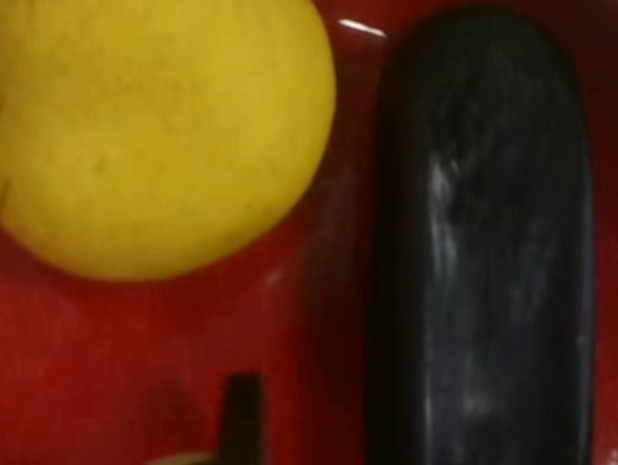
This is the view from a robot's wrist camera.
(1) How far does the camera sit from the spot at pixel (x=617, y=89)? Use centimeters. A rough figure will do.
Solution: approximately 21 cm
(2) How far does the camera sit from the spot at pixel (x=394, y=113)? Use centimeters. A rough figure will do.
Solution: approximately 19 cm
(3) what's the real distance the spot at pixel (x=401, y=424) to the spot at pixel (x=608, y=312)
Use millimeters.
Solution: approximately 56 mm
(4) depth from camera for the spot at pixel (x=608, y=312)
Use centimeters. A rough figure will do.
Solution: approximately 21 cm
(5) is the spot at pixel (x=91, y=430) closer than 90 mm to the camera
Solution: no
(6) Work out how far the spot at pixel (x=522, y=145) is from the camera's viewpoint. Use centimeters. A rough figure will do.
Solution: approximately 19 cm
